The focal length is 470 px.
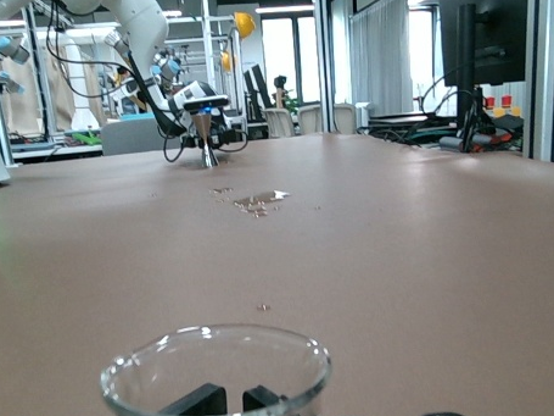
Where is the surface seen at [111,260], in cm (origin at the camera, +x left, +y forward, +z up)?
(14.7, 41.3, -4.6)

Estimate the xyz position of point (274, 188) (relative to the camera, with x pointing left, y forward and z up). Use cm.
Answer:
(0.4, 71.1, 2.9)

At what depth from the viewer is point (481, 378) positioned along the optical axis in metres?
0.200

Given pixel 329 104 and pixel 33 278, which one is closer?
pixel 33 278

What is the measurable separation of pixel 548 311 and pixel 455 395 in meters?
0.101

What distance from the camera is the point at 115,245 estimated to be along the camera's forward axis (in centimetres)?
46.4

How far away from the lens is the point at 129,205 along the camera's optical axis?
671 mm

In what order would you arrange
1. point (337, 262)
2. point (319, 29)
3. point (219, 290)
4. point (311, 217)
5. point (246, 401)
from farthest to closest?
point (319, 29) → point (311, 217) → point (337, 262) → point (219, 290) → point (246, 401)

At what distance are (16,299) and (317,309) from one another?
220 mm

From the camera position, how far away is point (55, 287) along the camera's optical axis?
1.166 feet

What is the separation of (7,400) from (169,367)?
0.128 meters

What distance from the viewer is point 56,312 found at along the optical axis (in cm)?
30.7

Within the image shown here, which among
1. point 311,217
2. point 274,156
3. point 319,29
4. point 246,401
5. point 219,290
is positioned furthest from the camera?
point 319,29

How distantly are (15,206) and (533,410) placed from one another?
2.527 feet

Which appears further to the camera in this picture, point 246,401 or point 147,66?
point 147,66

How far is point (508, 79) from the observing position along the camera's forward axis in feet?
3.738

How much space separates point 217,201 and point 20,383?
1.434 feet

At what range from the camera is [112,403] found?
0.100 m

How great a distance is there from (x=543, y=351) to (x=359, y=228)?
245mm

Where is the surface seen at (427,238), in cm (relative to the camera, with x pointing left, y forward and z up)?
(-12.9, 40.4, -2.6)

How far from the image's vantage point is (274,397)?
0.123 m

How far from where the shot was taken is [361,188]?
2.143 feet

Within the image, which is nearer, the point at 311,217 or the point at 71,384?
the point at 71,384
